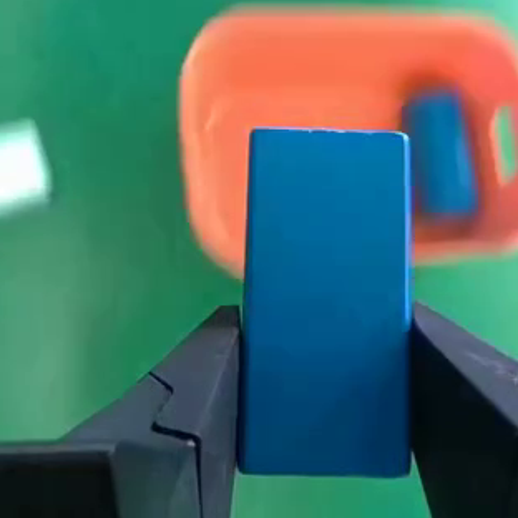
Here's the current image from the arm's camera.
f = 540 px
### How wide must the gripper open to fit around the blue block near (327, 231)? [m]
Approx. 0.028 metres

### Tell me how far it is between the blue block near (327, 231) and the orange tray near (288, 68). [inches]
Approx. 6.6 inches

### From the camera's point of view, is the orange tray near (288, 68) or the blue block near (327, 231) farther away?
The orange tray

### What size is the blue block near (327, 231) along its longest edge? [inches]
Approx. 2.3 inches

